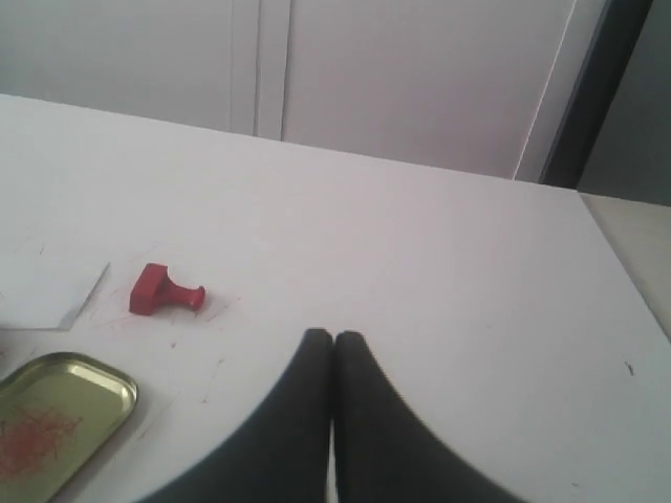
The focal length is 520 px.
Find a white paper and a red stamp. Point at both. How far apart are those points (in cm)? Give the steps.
White paper: at (46, 293), depth ≈ 43.0 cm
Red stamp: at (163, 291), depth ≈ 42.7 cm
Offset across the image ≈ 9.6 cm
Depth offset = 43.0 − 42.7 = 0.3 cm
Distance = √(offset across the image² + depth offset²) = √(9.6² + 0.3²) = 9.6 cm
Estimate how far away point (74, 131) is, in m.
0.710
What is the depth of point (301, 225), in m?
0.559
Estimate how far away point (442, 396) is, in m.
0.379
